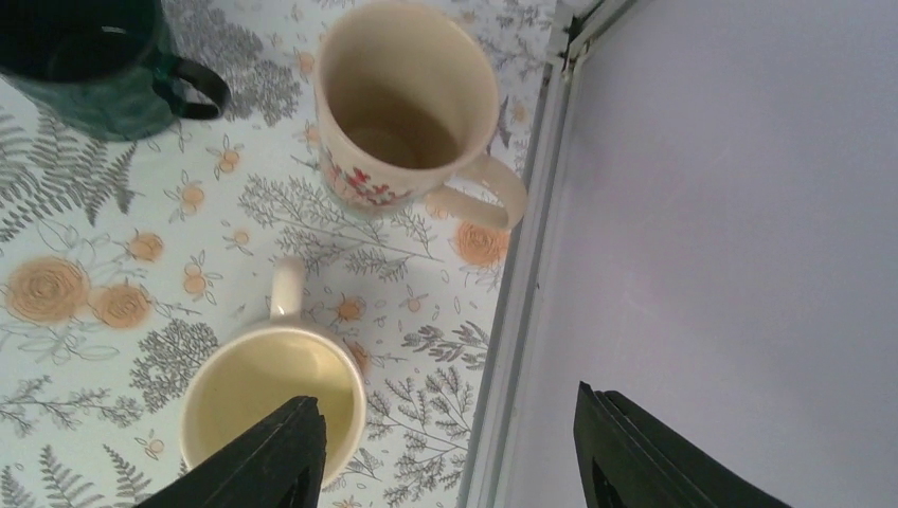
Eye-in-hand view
Should a hand pushing the dark mug handle toward the gripper rest on its left side, camera's view? -> yes
To set a sponge in the opposite half of the image from the dark mug handle, should the robot put it in the right or left half? -> right
Would the dark green mug be left of centre in a horizontally flipped copy of this image? -> no
